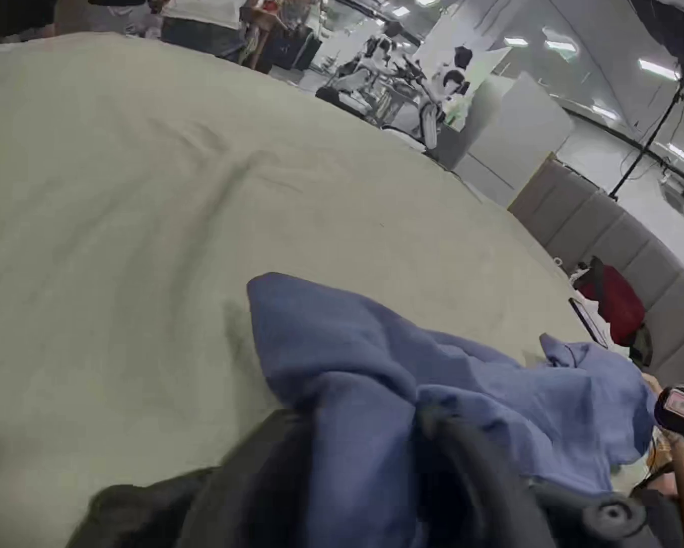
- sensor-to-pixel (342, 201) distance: 0.28 meters.
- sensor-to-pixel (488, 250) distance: 0.45 meters.
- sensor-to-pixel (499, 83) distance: 2.61 meters.
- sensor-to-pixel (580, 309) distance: 0.56 meters.
